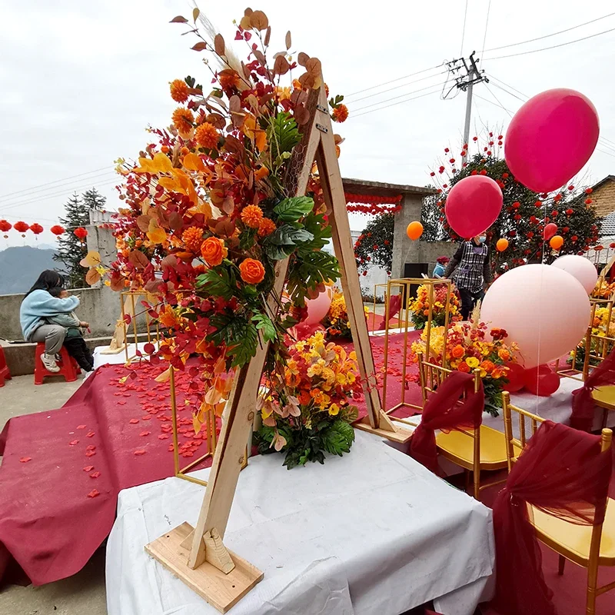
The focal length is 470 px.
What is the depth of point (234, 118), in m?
1.176
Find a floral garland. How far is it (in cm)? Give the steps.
Pixel: (224, 211)
Edges: (197, 427), (249, 8)
Size in the image = sqrt((249 - 197)^2 + (427 - 8)^2) = 422 px
Actual size: about 107.8 cm
Depth = focal length * actual size / size in the image = 470 * 107.8 / 422 = 120.1 cm
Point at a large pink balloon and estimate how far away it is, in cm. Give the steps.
Pixel: (538, 311)
Edges: (490, 287), (583, 334)
Size in the image = sqrt((583 - 490)^2 + (334 - 287)^2) = 104 px
Actual size: about 53.8 cm
Depth = focal length * actual size / size in the image = 470 * 53.8 / 104 = 243.1 cm
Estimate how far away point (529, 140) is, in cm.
221.2
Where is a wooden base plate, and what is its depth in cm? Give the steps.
Pixel: (385, 433)
Edges: (353, 424), (410, 437)
Size in the image = sqrt((410 - 353)^2 + (437 - 424)^2) = 58 px
Actual size: about 25.2 cm
Depth = focal length * actual size / size in the image = 470 * 25.2 / 58 = 204.2 cm
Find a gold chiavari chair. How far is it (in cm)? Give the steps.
Pixel: (466, 440)
Edges: (421, 355), (492, 484)
Size in the image = sqrt((492 - 421)^2 + (484 - 355)^2) = 147 px
Actual size: about 62.8 cm
Depth = focal length * actual size / size in the image = 470 * 62.8 / 147 = 200.8 cm
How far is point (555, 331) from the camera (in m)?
2.382
